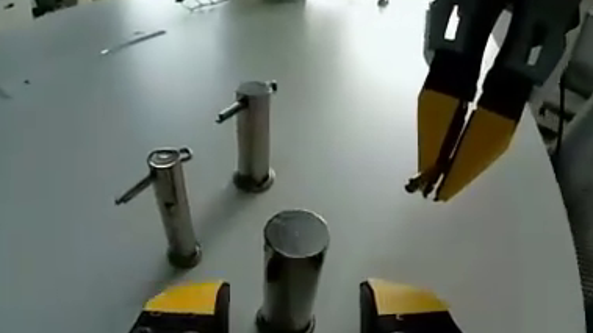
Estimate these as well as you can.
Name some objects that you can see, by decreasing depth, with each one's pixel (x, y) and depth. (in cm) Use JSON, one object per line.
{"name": "metal cylinder", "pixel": [254, 172], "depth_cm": 20.0}
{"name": "metal cylinder", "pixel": [165, 174], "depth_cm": 12.2}

